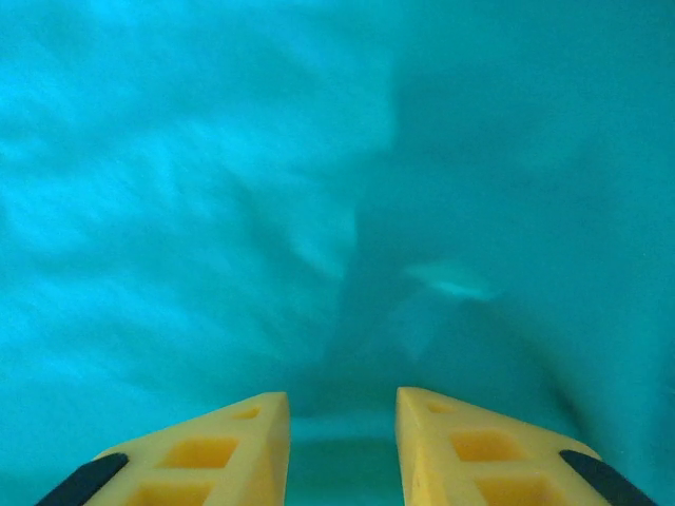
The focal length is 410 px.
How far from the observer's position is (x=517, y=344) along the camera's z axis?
0.086 metres

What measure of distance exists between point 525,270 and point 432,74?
0.043m

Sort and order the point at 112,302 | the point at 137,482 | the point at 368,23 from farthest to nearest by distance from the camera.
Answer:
the point at 112,302
the point at 368,23
the point at 137,482

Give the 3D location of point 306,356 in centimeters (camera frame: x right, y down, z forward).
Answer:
(-0.7, 2.3, 9.4)

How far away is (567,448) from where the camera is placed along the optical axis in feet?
0.209

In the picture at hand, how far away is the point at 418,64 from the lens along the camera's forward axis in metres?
0.080

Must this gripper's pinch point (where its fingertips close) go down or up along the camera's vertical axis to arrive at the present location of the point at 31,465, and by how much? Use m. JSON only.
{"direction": "down", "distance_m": 0.023}

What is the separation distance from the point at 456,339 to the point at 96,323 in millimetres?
87

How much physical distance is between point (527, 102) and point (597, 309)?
0.140 ft

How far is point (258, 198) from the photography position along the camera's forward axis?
0.089 metres

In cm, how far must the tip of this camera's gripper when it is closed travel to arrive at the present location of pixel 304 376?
1.2

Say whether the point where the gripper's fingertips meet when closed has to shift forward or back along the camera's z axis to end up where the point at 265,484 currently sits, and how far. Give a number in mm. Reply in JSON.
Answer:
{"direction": "back", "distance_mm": 25}

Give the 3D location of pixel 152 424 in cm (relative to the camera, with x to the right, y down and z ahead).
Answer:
(-4.7, 4.4, 10.4)

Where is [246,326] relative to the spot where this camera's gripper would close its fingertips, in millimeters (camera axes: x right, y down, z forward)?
(-22, -19, 1)

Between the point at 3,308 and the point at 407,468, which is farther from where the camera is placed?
the point at 3,308

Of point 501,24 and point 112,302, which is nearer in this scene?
point 501,24

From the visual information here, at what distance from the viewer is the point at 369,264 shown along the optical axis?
0.088 metres

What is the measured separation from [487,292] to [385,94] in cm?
4.5

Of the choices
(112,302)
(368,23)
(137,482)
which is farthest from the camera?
(112,302)

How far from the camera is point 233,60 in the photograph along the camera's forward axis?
0.280ft

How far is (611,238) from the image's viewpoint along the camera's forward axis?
78 millimetres

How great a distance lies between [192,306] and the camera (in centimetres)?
9.6

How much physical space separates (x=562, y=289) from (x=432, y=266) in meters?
0.026

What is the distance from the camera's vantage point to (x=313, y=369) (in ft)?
0.309

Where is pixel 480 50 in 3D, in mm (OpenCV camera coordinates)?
(27, -39, 78)

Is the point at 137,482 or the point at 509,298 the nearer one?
the point at 137,482
